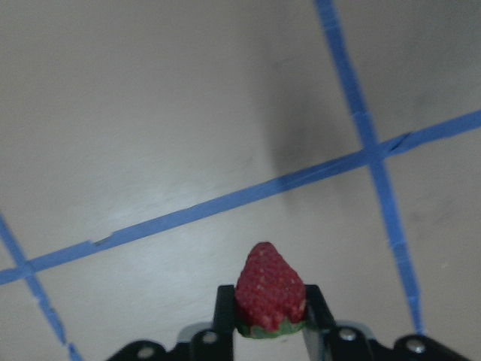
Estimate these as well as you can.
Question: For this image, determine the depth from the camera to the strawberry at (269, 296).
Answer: Roughly 130 mm.

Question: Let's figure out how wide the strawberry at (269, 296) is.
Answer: Roughly 27 mm.

